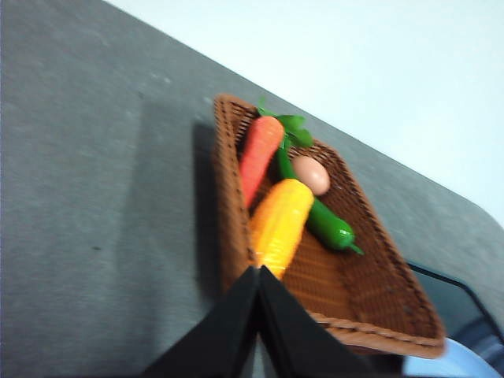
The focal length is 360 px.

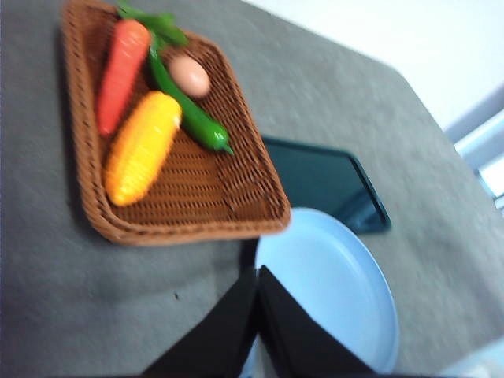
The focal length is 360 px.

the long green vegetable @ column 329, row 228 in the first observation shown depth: 37.2 centimeters
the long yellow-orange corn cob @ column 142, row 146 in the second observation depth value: 32.1 centimeters
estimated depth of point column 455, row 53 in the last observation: 117.2 centimeters
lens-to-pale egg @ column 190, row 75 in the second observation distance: 43.8 centimeters
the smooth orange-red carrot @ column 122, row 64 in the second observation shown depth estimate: 36.7 centimeters
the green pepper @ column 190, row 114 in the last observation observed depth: 40.9 centimeters
